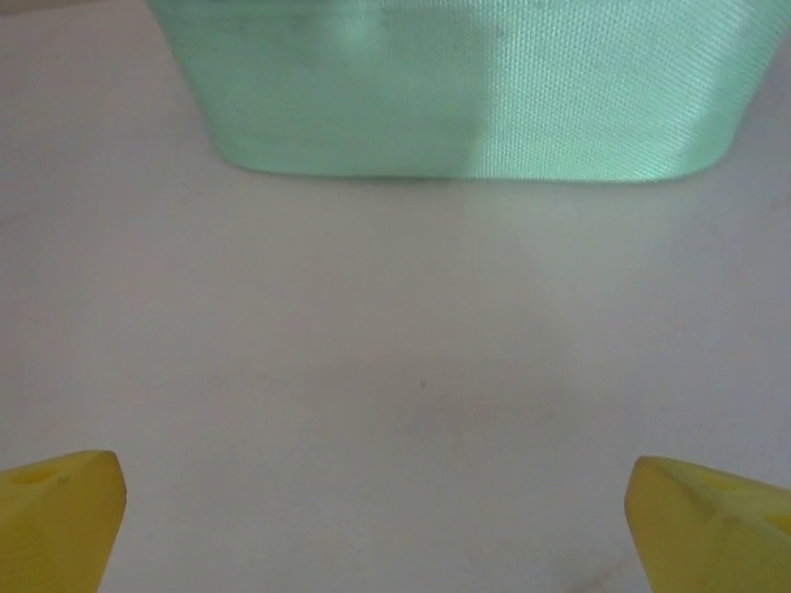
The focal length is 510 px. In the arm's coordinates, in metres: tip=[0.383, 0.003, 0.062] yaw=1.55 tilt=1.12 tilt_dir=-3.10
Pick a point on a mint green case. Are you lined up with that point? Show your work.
Mint green case: at (577, 81)
Spot straight below the gripper: (399, 538)
Gap right in the picture ~ 0.063 m
Gap up in the picture ~ 0.119 m
Picture right, in the arm's axes = (cos(yaw), sin(yaw)) = (cos(1.55), sin(1.55)) = (0.021, 1.000)
Picture up, in the arm's axes = (-sin(yaw), cos(yaw)) = (-1.000, 0.021)
Move = gap right * picture right + gap up * picture up = 0.063 * (0.021, 1.000) + 0.119 * (-1.000, 0.021) = (-0.118, 0.065) m
Goal = tip + move = (0.383, 0.003) + (-0.118, 0.065) = (0.265, 0.068) m
Distance to move = sqrt((-0.118)**2 + 0.065**2) = 0.135 m
Lined up (within 0.02 m)? 0.135 >= 0.02, so no
